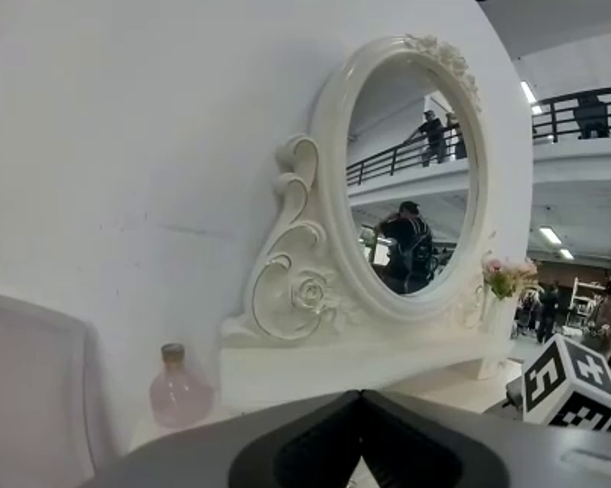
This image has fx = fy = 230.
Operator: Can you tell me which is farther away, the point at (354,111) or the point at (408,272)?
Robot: The point at (408,272) is the more distant one.
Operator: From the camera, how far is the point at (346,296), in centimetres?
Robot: The camera is 38.5 centimetres from the point at (346,296).
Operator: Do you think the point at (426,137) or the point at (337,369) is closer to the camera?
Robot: The point at (337,369) is nearer.
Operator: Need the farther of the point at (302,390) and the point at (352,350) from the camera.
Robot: The point at (352,350) is the farther one.
